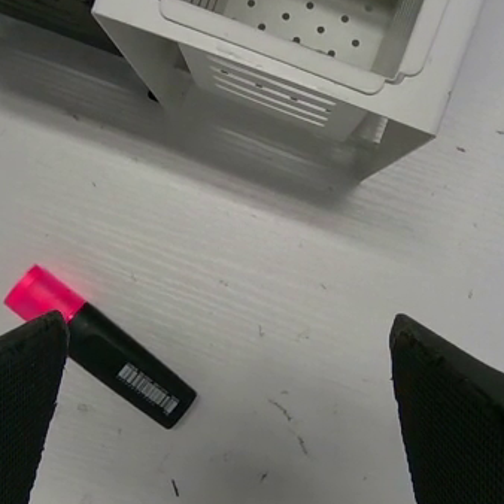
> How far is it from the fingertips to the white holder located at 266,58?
77 millimeters away.
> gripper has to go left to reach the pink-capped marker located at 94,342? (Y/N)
Y
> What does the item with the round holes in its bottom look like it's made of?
White plastic, it seems
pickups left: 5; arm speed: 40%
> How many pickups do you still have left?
5 pickups
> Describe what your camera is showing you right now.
I'm looking down at a pale, scuffed surface with a black marker that has a bright pink cap lying on the left. At the top is part of a white holder or basket with slots in its side and holes in its bottom. Two dark gripper fingers show at the left and right edges.
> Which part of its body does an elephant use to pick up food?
An elephant picks up food with its trunk.
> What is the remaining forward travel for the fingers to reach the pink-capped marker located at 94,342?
Something like 67 millimeters.
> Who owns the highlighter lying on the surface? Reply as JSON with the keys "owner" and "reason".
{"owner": null, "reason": "The photo doesn't show who it belongs to."}
